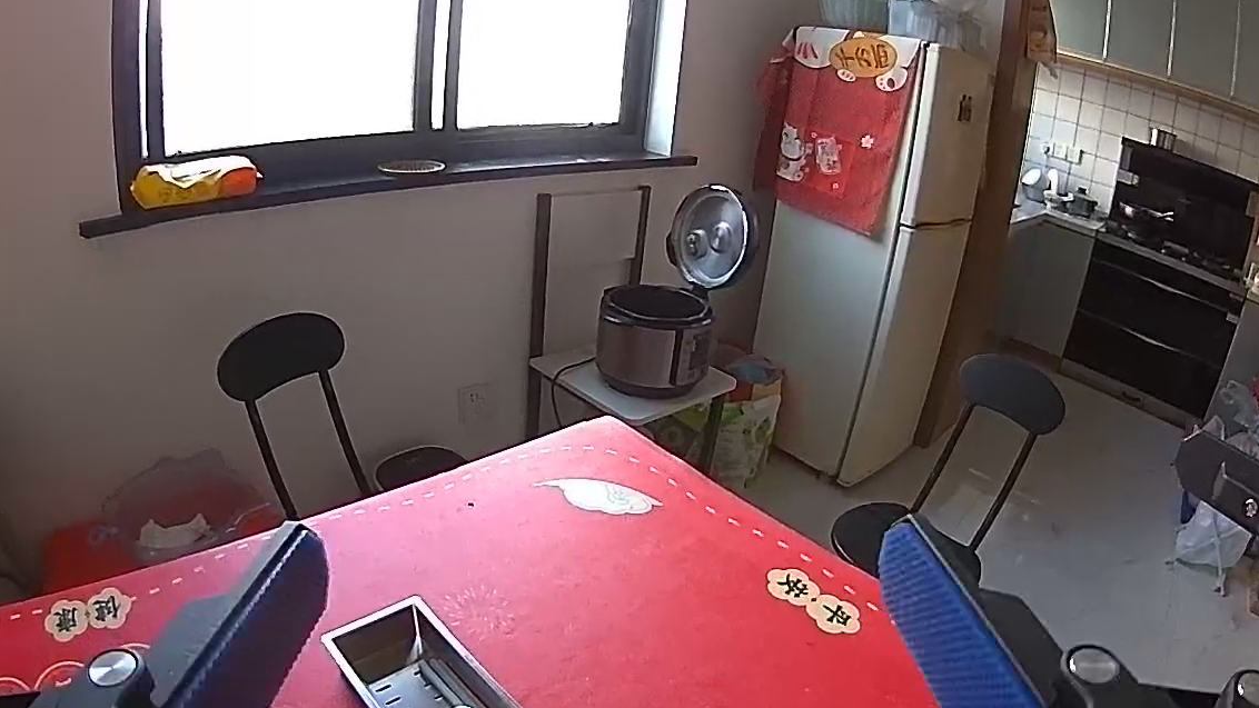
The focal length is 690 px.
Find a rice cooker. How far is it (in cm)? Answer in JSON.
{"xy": [656, 333], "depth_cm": 155.0}
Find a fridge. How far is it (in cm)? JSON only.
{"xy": [854, 313], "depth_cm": 190.8}
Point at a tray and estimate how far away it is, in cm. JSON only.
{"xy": [384, 649], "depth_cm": 53.2}
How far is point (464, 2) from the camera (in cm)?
147.1
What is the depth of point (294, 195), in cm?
122.1
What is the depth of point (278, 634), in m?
0.093
